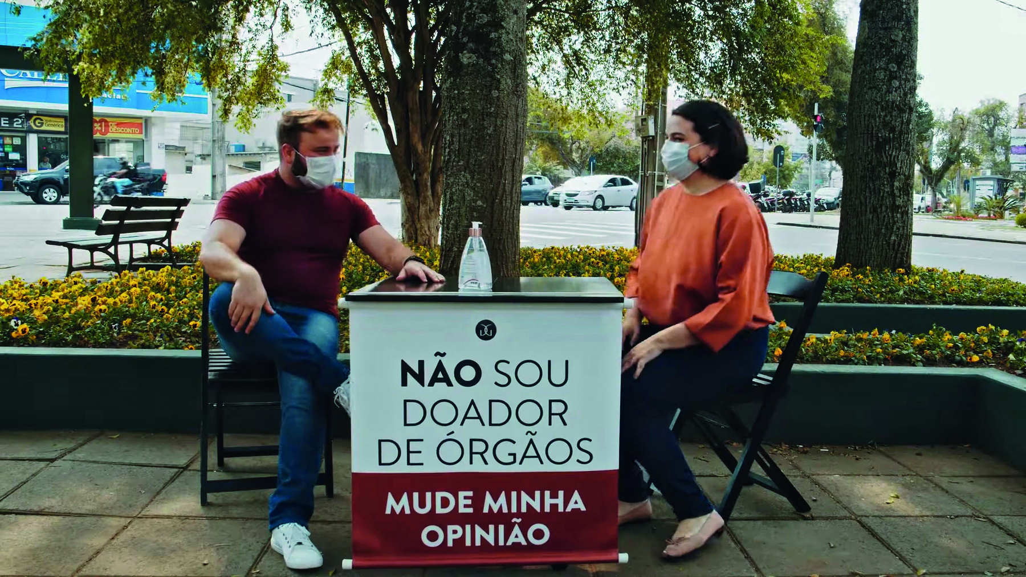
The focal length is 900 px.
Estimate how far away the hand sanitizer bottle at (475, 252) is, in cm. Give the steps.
Opposite edges: (475, 221), (475, 292)
Real size: about 25.7 cm
Size in the image = 292 - 221 = 71 px
Depth = focal length * real size / size in the image = 900 * 25.7 / 71 = 325.8 cm
